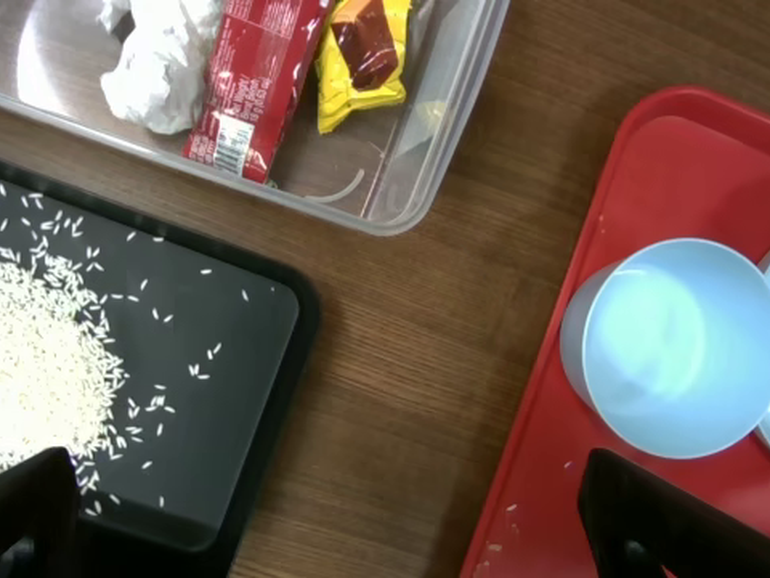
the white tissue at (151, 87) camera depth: 23.6 centimetres.
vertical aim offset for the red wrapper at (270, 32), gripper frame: 7.4 centimetres up.
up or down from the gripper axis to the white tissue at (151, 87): Up.
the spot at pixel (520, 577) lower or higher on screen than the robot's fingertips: Lower.
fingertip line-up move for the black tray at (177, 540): 8.9 centimetres to the left, 18.7 centimetres down.
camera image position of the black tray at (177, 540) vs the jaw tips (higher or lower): Lower.
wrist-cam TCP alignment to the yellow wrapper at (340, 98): 0.4 centimetres to the right, 4.2 centimetres up.
